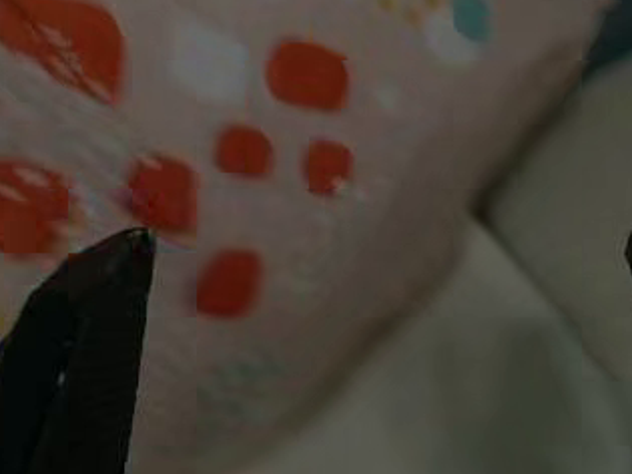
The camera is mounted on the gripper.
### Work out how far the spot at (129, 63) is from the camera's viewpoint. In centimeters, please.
approximately 28.9 cm

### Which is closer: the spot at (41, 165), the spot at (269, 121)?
the spot at (41, 165)

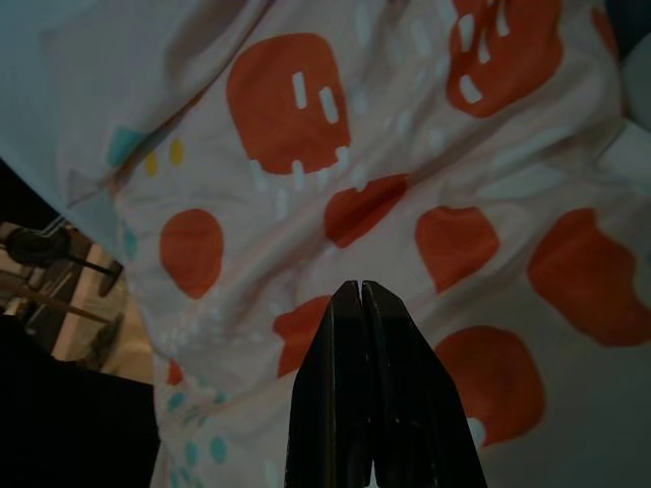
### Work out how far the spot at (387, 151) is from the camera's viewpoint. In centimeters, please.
approximately 21.3 cm

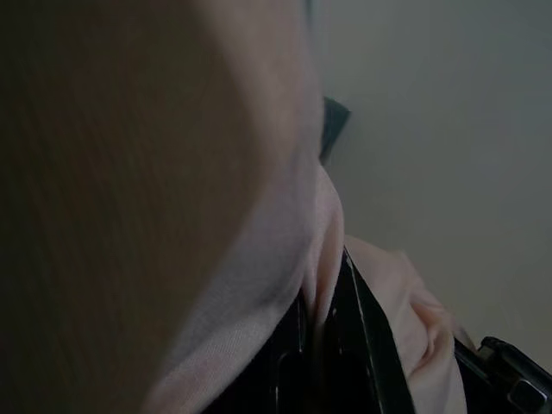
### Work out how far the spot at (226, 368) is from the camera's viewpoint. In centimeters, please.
approximately 6.3 cm

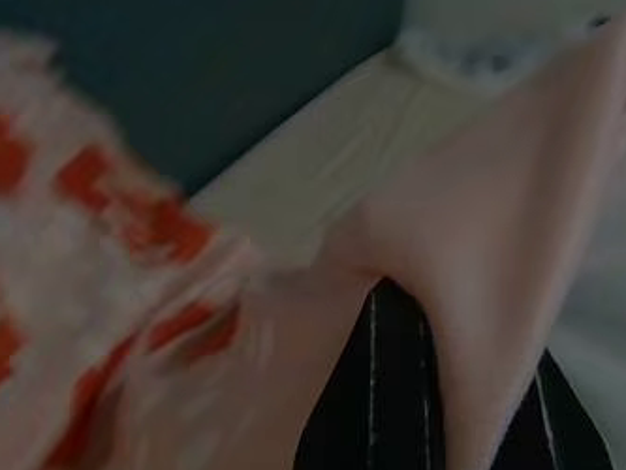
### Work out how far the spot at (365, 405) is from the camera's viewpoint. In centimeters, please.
approximately 7.5 cm

